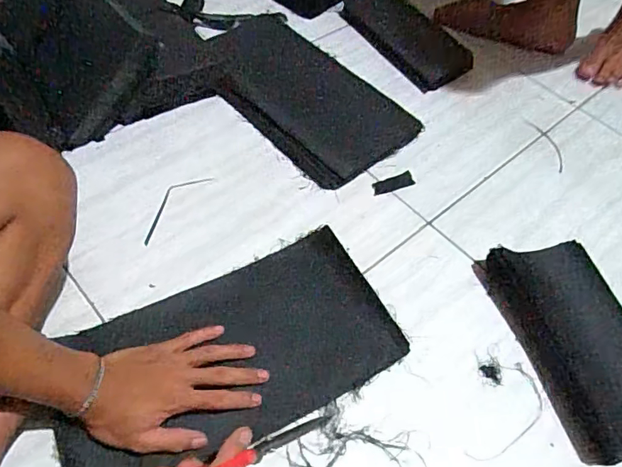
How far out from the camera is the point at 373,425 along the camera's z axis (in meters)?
0.496

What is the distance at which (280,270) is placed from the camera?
1.876 feet

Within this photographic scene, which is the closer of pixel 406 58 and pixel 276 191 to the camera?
pixel 276 191

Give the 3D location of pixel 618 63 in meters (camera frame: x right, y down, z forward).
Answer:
(0.526, -0.291, 0.843)

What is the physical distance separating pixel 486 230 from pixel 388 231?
131 mm

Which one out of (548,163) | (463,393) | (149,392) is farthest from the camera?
(548,163)

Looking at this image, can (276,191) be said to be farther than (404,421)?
Yes

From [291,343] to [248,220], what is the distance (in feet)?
0.601

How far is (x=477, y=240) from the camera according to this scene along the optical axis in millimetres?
640

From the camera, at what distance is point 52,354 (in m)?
0.412

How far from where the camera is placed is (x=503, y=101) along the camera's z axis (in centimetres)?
79.2

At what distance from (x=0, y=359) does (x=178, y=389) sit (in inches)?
6.10

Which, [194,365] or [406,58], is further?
[406,58]

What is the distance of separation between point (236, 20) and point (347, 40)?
192 millimetres

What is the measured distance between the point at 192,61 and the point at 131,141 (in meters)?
0.157

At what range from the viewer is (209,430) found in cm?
47.0

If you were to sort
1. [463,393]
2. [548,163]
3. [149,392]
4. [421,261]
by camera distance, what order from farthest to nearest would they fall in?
[548,163]
[421,261]
[463,393]
[149,392]

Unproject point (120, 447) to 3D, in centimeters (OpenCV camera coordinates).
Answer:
(-17.2, 19.3, 44.4)

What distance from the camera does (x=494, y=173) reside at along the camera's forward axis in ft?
2.331

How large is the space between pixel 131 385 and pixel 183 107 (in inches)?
16.76

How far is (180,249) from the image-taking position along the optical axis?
1.959 ft

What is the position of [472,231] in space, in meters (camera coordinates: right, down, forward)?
(0.213, -0.003, 0.649)

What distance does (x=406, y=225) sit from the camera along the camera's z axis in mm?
652
